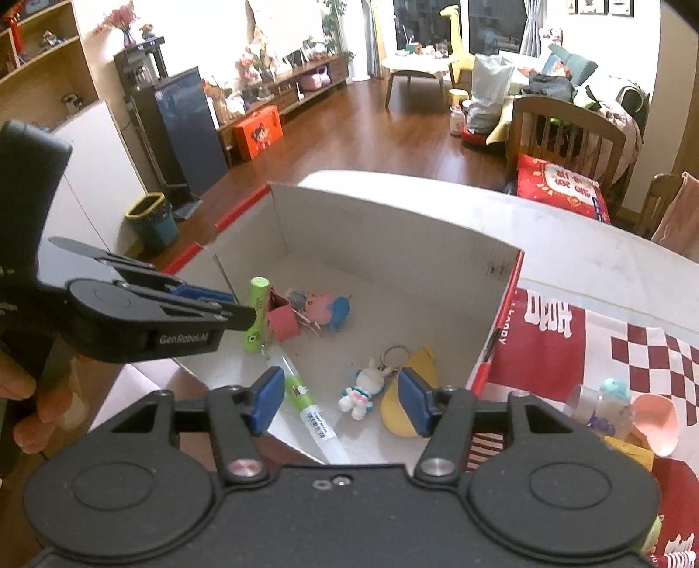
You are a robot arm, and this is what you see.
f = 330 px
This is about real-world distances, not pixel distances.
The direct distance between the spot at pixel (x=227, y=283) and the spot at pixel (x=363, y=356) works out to 0.170 metres.
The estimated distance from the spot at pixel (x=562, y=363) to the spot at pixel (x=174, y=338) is 0.338 metres.
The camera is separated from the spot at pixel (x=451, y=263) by 0.292 metres.
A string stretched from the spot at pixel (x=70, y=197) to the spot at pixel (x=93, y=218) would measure 0.201 metres.
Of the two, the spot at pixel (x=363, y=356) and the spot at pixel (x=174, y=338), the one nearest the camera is the spot at pixel (x=174, y=338).
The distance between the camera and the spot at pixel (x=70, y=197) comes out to 1.196 metres.
